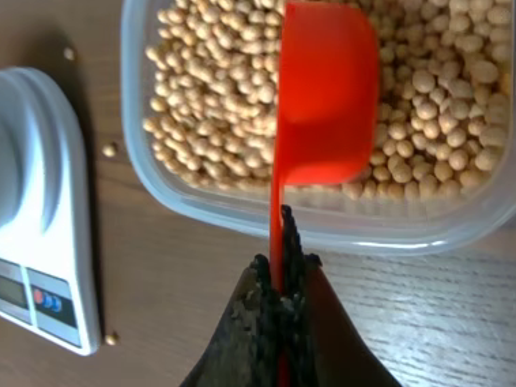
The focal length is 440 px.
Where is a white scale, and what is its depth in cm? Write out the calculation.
Position in the image: (36, 254)
Endpoints: (17, 69), (48, 340)
Size in pixels = √((48 - 17)² + (340 - 69)²) = 273 px
Actual size ≈ 22.1 cm
Depth = focal length × actual size / size in pixels = 440 × 22.1 / 273 = 35.6 cm
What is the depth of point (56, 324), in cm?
34.8
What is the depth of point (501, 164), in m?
0.119
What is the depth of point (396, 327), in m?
0.206
